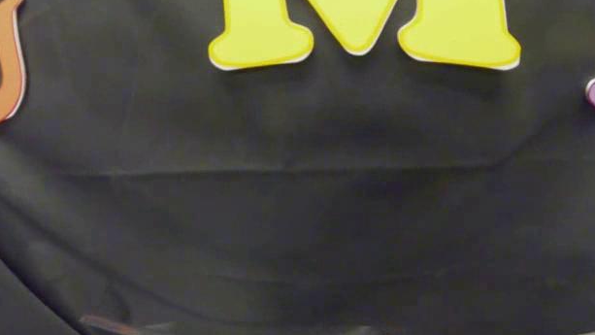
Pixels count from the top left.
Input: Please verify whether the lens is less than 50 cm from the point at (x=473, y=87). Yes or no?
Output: Yes
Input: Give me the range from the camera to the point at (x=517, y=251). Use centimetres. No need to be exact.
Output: 47 cm
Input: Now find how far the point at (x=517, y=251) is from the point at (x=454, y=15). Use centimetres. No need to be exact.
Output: 49 cm
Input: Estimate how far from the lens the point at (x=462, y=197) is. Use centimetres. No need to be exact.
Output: 43 cm
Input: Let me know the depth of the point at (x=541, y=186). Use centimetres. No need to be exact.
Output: 40 cm
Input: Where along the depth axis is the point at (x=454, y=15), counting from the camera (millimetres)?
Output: 279 mm
